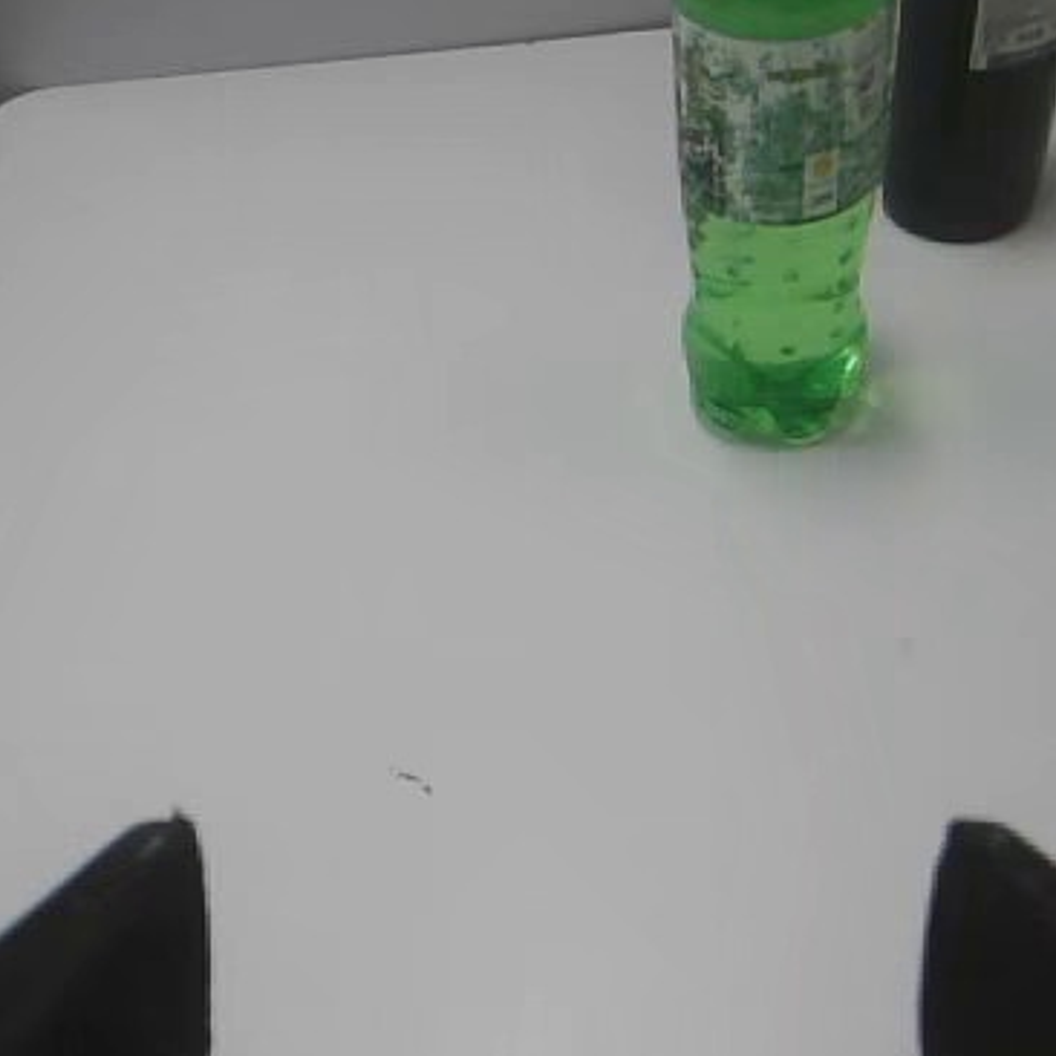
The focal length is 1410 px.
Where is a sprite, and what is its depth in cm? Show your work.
Pixel: (783, 171)
Opposite edges: (682, 173), (881, 173)
Size in the image = 881 - 682 = 199 px
Physical size ≈ 5.9 cm
Depth = focal length · physical size / size in the image = 1410 · 5.9 / 199 = 41.8 cm
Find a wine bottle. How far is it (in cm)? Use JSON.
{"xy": [999, 73], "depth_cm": 49.1}
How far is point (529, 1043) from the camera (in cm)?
35.6
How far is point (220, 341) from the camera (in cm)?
55.0
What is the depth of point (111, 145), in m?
0.648
